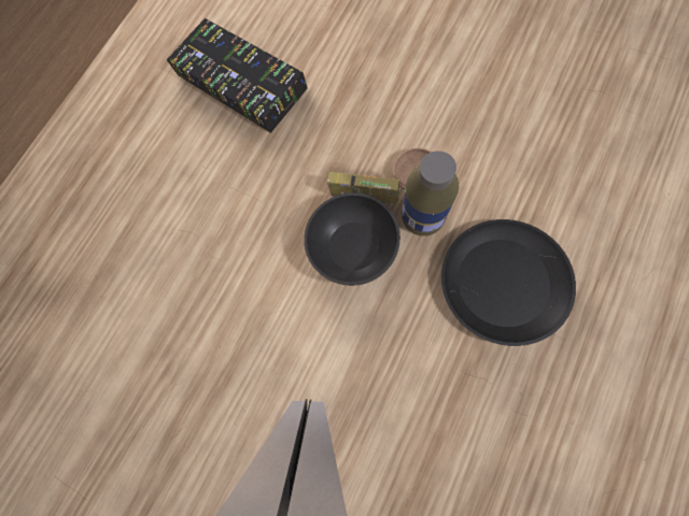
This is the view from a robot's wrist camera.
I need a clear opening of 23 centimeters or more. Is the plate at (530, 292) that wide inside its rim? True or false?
False.
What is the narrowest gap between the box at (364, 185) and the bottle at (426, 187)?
1 centimeter.
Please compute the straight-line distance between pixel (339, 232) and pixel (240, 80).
23 centimeters.
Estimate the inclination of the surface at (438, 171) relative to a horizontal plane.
0 degrees.
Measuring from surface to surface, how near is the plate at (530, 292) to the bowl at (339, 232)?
5 centimeters.
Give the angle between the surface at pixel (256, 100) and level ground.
0 degrees.
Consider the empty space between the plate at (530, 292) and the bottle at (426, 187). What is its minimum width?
2 centimeters.
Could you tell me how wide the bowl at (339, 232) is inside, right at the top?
9 centimeters.
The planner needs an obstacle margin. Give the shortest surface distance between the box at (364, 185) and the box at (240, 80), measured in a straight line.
11 centimeters.
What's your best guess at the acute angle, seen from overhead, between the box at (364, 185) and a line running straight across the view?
10 degrees.
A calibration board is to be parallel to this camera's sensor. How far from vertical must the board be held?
74 degrees.
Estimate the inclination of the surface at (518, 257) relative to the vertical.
90 degrees.
